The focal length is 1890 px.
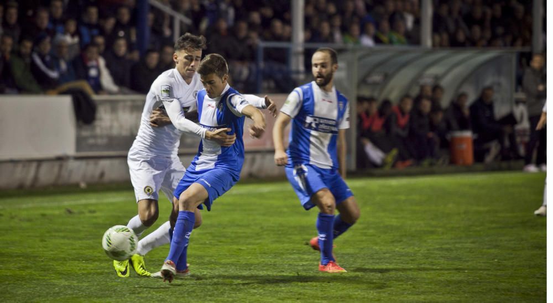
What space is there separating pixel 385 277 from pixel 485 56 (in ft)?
79.9

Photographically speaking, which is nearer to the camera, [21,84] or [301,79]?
[21,84]

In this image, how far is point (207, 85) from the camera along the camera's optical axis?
1320 centimetres

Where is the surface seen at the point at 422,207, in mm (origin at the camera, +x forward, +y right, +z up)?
(23500, 1818, -698)

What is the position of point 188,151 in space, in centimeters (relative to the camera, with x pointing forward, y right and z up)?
(3006, -139, 0)

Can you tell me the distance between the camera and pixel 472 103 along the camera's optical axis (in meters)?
36.8

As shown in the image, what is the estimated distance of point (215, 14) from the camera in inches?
1379

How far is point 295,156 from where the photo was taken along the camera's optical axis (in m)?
15.0

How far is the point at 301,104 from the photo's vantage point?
15062 millimetres

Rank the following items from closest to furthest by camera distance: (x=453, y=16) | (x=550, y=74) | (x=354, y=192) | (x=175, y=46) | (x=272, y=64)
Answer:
1. (x=550, y=74)
2. (x=175, y=46)
3. (x=354, y=192)
4. (x=272, y=64)
5. (x=453, y=16)

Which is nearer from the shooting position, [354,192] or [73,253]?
[73,253]

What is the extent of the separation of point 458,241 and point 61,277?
5139 mm

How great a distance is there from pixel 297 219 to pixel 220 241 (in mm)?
3689

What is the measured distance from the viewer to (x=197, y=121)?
14023 millimetres

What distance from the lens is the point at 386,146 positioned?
110 ft

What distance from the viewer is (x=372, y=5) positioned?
143ft

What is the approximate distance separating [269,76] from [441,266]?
18053mm

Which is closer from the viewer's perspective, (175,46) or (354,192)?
(175,46)

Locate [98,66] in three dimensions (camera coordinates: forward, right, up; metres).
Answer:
(29.03, -2.74, 1.31)

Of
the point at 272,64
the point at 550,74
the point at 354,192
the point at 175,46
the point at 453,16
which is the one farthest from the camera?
the point at 453,16

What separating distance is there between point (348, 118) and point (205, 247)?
2410mm

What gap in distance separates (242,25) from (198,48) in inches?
757

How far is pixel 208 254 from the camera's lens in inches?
639
